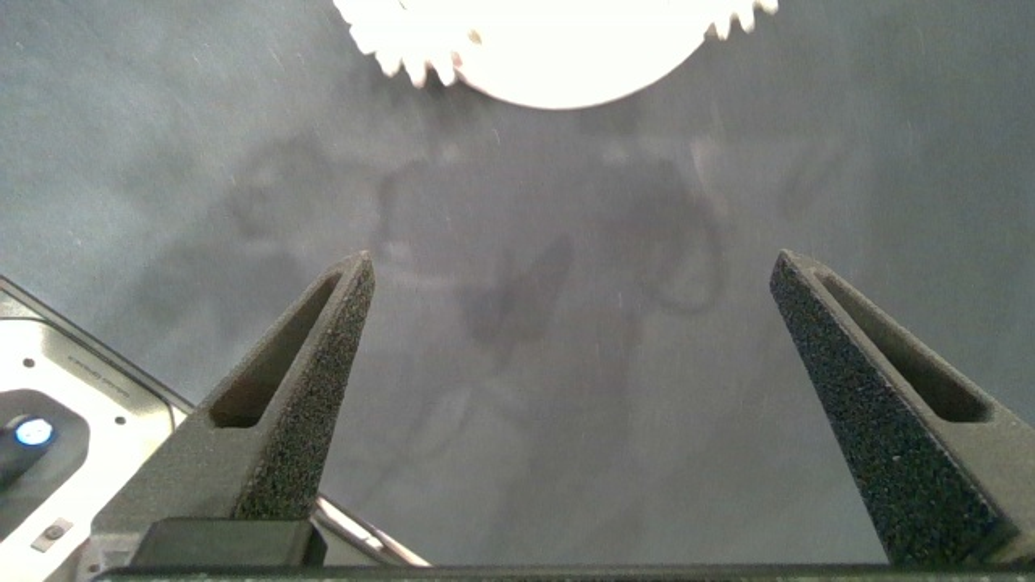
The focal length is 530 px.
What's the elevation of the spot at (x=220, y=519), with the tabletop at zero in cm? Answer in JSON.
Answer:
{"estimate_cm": 17.9}
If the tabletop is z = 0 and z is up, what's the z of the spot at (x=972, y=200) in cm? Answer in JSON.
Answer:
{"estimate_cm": 0.0}
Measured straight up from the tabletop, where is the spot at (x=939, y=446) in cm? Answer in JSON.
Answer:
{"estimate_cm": 16.7}
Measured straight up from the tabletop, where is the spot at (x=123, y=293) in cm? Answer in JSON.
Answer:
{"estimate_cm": 0.0}
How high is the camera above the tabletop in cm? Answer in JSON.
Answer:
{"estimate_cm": 22.1}
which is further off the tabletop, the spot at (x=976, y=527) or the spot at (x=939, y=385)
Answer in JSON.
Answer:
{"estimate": "spot at (x=976, y=527)"}
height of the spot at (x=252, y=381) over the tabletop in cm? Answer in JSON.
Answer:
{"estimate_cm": 15.2}
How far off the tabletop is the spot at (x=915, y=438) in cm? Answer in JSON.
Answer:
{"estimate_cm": 16.3}
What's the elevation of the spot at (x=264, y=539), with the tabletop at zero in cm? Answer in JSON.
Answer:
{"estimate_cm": 18.1}
